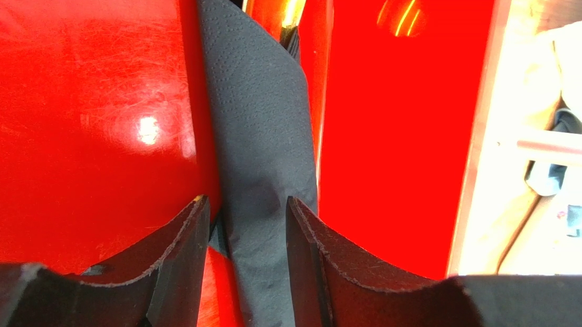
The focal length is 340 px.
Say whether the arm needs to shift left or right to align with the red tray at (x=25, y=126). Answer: left
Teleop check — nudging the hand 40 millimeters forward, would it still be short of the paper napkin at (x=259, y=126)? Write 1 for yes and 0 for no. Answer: 0
